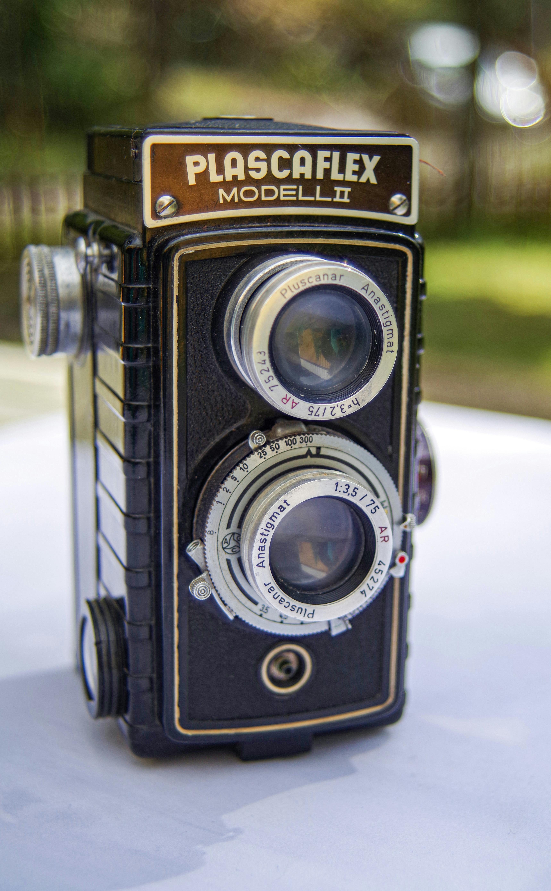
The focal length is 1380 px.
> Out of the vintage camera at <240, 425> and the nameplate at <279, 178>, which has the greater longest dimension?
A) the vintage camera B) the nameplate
A
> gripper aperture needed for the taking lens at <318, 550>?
2.3 cm
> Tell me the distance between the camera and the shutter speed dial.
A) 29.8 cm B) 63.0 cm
A
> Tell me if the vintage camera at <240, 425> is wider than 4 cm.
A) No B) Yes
B
